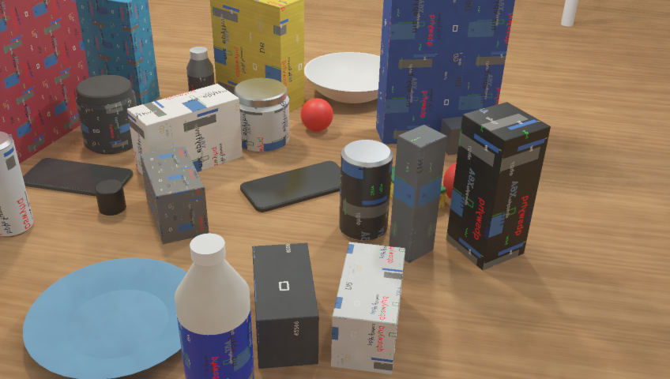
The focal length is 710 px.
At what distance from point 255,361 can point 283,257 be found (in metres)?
0.118

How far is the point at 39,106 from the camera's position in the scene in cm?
109.7

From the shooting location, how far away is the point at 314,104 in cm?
116.3

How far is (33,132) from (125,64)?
0.202 meters

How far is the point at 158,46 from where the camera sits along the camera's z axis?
4.900 feet

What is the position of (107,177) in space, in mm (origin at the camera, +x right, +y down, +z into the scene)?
(-336, -18, 1044)

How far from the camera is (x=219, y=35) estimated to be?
4.086ft

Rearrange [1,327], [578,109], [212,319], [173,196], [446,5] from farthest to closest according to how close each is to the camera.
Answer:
[578,109] → [446,5] → [173,196] → [1,327] → [212,319]

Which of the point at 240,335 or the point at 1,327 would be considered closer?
the point at 240,335

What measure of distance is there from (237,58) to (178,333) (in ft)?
1.998

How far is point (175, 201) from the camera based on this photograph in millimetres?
898

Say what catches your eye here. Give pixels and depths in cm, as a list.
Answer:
- cylinder [110, 197]: 96.1 cm
- phone [73, 176]: 104.4 cm
- can [365, 189]: 89.1 cm
- ball [317, 114]: 115.9 cm

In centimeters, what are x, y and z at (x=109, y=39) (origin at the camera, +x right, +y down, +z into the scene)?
(-38.1, -25.3, 119.8)

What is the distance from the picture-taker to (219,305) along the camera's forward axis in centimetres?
62.3

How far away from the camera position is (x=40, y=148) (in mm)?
1119

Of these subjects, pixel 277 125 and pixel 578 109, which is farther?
pixel 578 109

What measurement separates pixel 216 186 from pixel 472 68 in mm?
437

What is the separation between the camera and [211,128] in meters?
1.056
